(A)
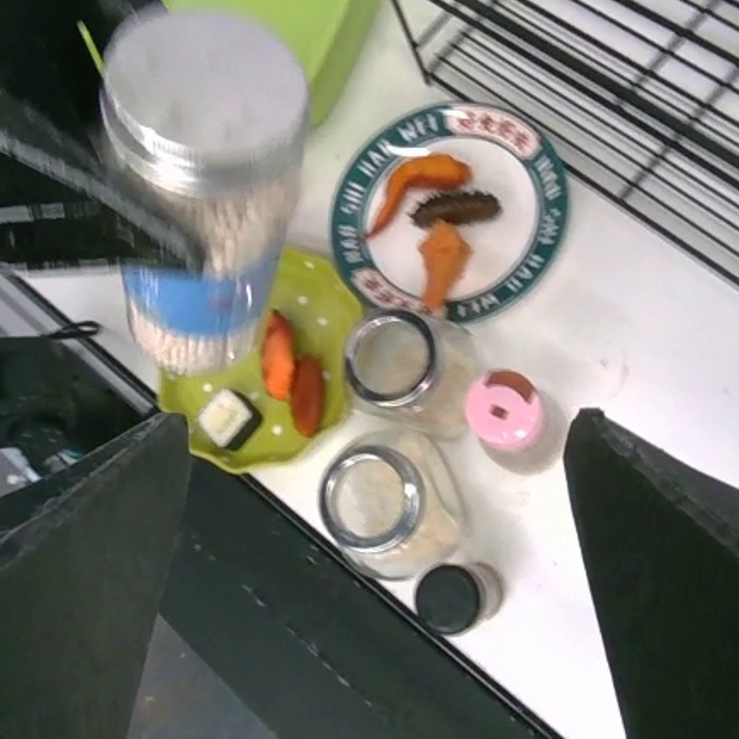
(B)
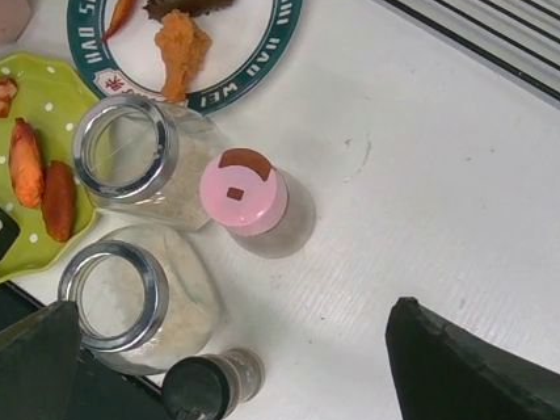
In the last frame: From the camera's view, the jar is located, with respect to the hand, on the left.
